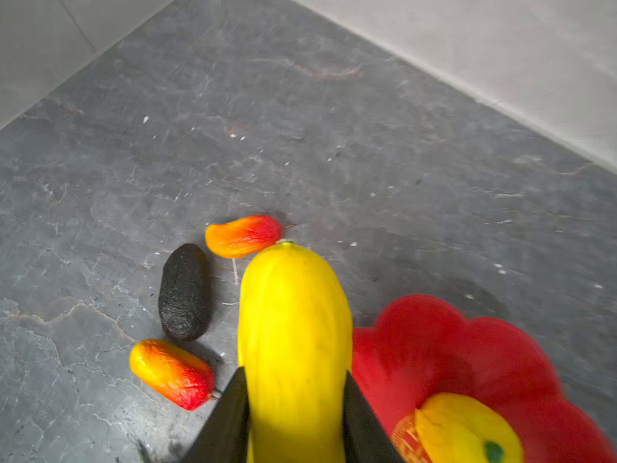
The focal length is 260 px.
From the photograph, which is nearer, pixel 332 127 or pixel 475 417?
pixel 475 417

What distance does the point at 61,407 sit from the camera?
24.5cm

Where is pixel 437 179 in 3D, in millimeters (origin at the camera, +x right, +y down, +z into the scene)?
(170, -64, 349)

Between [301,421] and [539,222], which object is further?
[539,222]

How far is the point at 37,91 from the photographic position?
0.370m

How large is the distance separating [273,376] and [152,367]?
0.701ft

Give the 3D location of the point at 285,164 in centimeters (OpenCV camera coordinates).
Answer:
(-3.2, -8.3, 34.2)

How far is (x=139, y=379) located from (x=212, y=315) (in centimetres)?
8.8

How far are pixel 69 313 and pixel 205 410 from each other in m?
0.179

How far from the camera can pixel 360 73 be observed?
1.322 feet

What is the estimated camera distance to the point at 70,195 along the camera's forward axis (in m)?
0.316

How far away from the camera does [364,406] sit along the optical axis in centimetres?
7.4

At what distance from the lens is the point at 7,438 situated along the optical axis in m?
0.235

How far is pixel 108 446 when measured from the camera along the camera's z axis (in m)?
0.237

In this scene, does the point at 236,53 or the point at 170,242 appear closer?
the point at 170,242

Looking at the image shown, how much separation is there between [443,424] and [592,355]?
0.691 feet

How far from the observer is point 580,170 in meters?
0.366

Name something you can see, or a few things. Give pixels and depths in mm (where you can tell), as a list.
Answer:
- ribbed yellow fruit [460, 429]: 205 mm
- red bowl [460, 352]: 261 mm
- long yellow fruit [294, 321]
